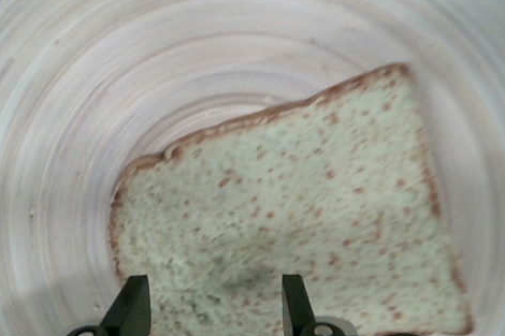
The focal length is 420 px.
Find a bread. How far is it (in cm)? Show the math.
Location: (317, 187)
Edges: (118, 273), (438, 196)
Size in the image = sqrt((438 - 118)^2 + (273 - 196)^2) = 329 px
True size: about 14.0 cm
Depth = focal length * true size / size in the image = 420 * 14.0 / 329 = 17.9 cm
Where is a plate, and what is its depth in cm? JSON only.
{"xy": [167, 12], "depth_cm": 17.5}
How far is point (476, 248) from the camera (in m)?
0.181
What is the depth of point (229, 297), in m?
0.180
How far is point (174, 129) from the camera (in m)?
0.188
